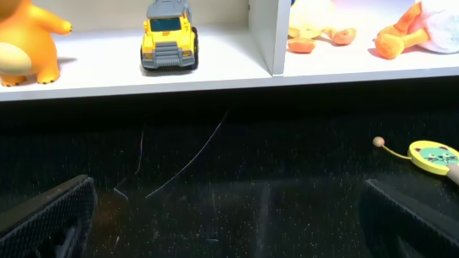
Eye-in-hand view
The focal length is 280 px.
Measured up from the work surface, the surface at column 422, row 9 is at 14.9 cm.
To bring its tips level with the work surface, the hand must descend 14.9 cm.
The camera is 23.3 cm above the work surface.
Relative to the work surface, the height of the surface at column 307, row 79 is 8.9 cm.
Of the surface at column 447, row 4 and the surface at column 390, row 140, the surface at column 447, row 4 is higher.
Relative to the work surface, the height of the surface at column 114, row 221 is 0.0 cm.
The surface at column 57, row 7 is 13.8 cm above the work surface.
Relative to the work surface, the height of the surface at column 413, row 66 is 10.0 cm.
